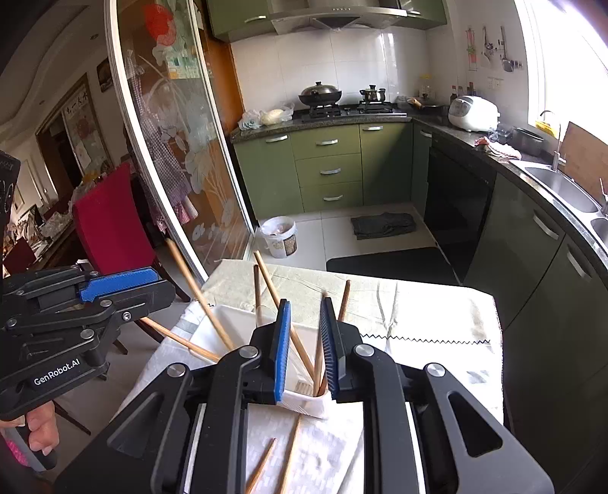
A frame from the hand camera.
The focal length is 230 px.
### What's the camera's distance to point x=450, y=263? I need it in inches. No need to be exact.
About 47 inches from the camera.

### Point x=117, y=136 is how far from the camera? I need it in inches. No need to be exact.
The camera is 71 inches from point x=117, y=136.

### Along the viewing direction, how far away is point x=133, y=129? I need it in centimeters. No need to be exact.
56 centimeters from the camera.

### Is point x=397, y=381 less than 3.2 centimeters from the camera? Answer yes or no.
No

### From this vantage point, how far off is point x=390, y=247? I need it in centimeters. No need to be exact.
That's 152 centimeters.

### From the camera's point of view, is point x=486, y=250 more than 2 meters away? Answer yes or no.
No

